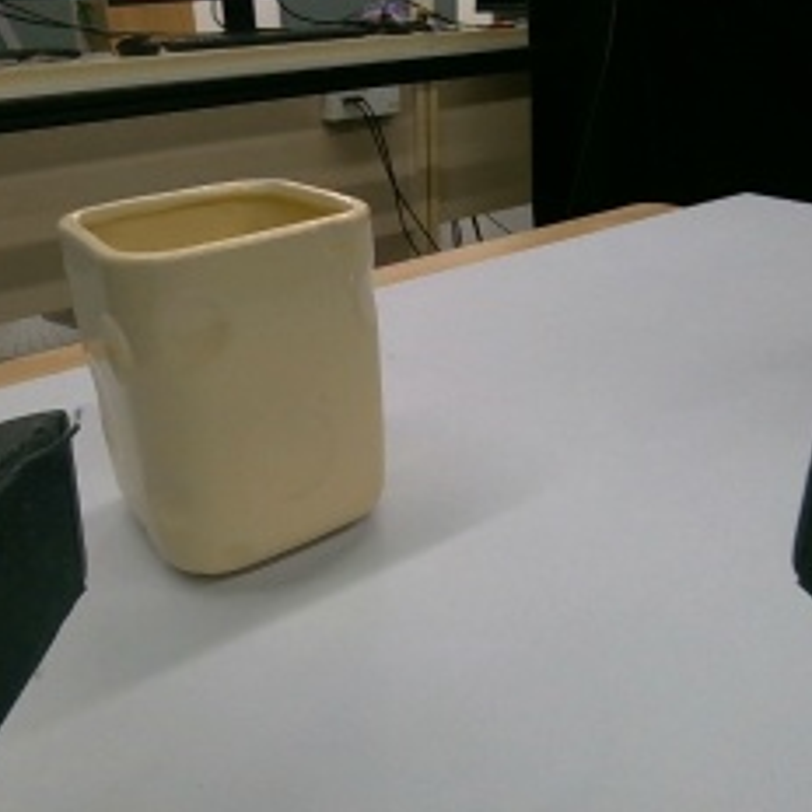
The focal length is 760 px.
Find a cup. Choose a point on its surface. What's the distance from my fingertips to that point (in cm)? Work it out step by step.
Where the fingertips would meet: pixel (428, 435), depth ~ 11.2 cm
Cup: pixel (229, 372), depth ~ 21.1 cm
Forward = object depth - fingertip depth = 21.1 - 11.2 = 9.9 cm
Right of the fingertips ~ -4.6 cm
Down from the fingertips ~ -1.1 cm
Total distance = sqrt(forward**2 + right**2 + down**2) = sqrt(9.9**2 + (-4.6)**2 + (-1.1)**2) = 11.0 cm
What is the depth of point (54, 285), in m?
1.449
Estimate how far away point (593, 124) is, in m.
1.530
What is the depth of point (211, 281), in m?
0.199
